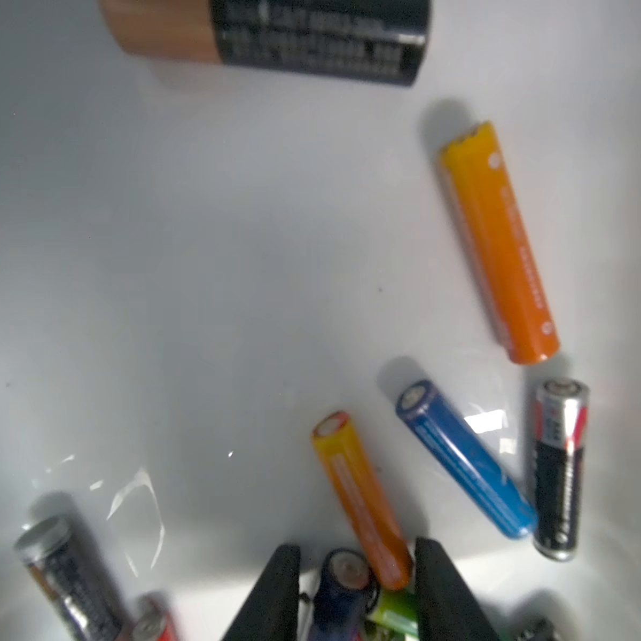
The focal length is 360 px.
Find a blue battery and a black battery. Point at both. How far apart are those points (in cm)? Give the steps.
Blue battery: pixel (427, 412), depth ≈ 7.7 cm
Black battery: pixel (562, 395), depth ≈ 7.8 cm
Gap in the image plane ≈ 3.0 cm
Depth gap = 7.8 - 7.7 = 0.1 cm
Distance = √(gap in the image plane² + depth gap²) = √(3.0² + 0.1²) = 3.0 cm
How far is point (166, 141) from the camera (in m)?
0.064
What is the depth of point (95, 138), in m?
0.063
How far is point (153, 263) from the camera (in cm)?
7.0
